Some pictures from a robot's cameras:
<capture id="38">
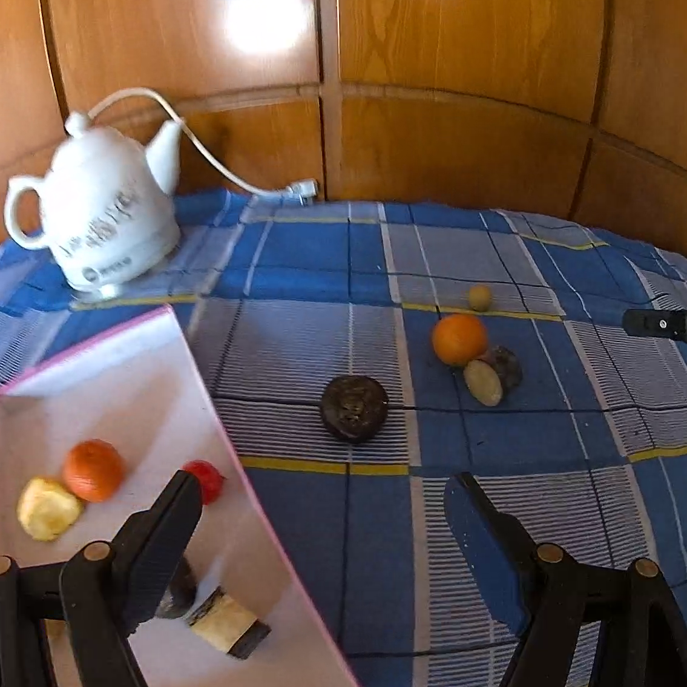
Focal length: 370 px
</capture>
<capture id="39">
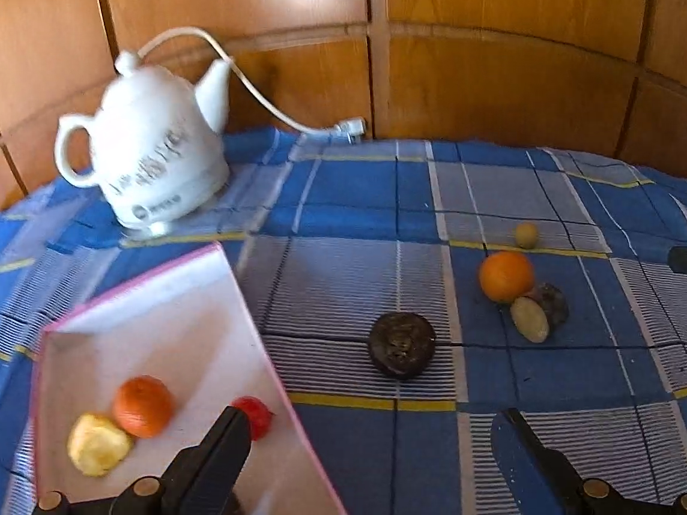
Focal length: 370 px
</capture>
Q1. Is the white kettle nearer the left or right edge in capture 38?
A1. Left.

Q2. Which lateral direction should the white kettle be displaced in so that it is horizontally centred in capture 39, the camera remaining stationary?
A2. Right.

